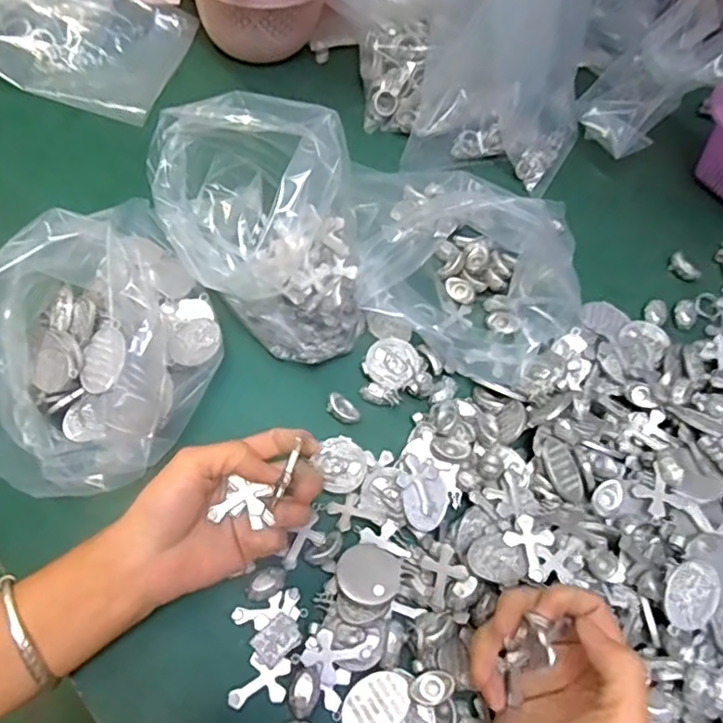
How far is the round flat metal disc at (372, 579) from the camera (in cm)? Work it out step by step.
Edges: (334, 574), (401, 573)
Actual size ≈ 4.1 cm
Apparent size = sqrt((401 - 334)^2 + (574 - 573)^2) = 67 px
Focal length ≈ 610 px
Depth = focal length * actual size / apparent size = 610 * 4.1 / 67 = 37.3 cm
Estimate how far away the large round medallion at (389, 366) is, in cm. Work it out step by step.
Edges: (368, 350), (417, 376)
Actual size ≈ 4.0 cm
Apparent size = sqrt((417 - 368)^2 + (376 - 350)^2) = 55 px
Depth = focal length * actual size / apparent size = 610 * 4.0 / 55 = 44.4 cm
